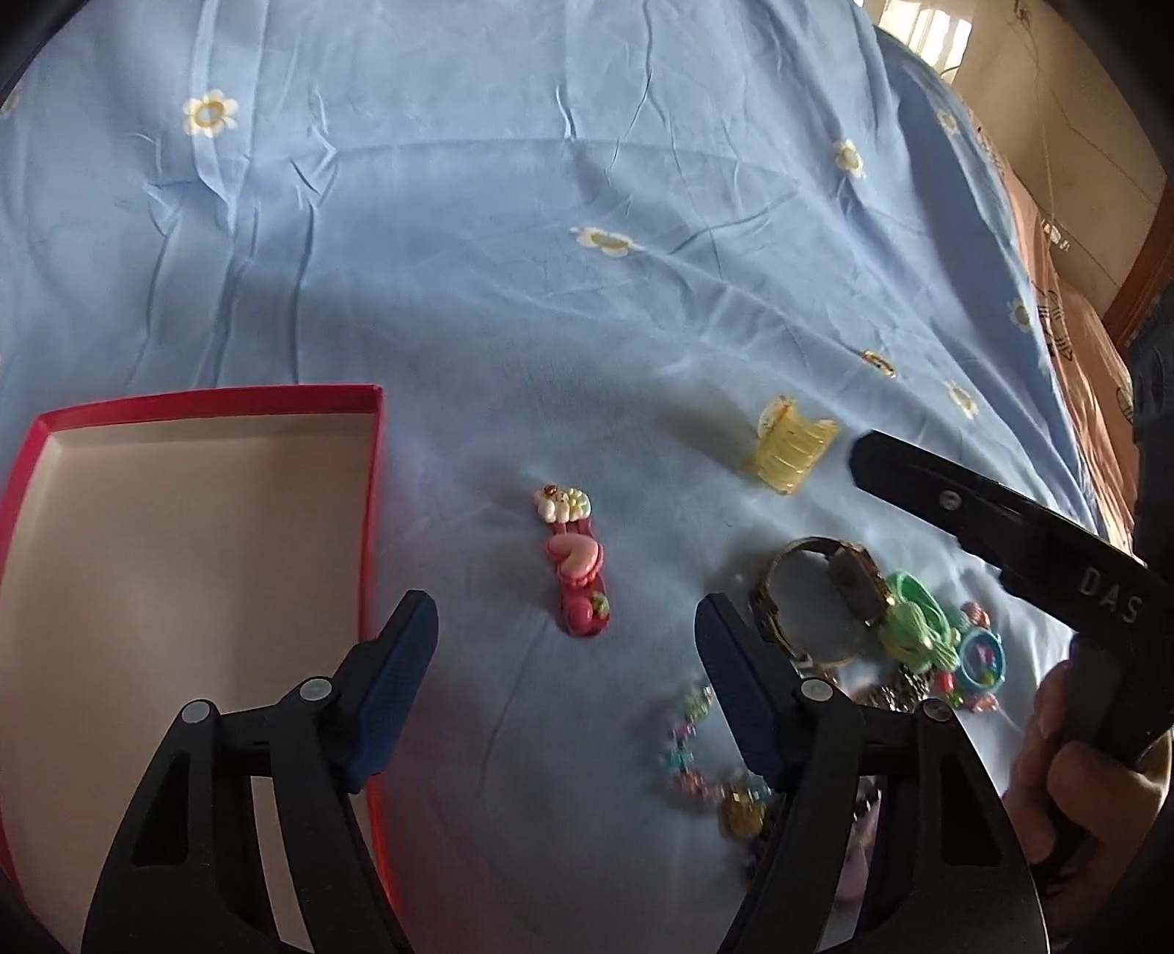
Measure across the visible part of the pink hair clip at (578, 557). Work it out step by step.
Actual span ≈ 1.8 cm
Endpoints: (554, 564), (603, 552)
Apparent span = √((603 − 554)² + (564 − 552)²) = 50 px
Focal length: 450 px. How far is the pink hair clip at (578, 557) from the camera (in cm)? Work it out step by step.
Distance from the camera = focal length × actual span ÷ apparent span = 450 × 1.8 ÷ 50 = 16.2 cm
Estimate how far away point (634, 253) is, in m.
0.267
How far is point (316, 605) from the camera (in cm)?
13.3
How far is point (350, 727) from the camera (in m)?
0.065
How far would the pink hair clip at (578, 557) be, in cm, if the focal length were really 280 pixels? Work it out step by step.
Distance from the camera = focal length × actual span ÷ apparent span = 280 × 1.8 ÷ 50 = 10.1 cm
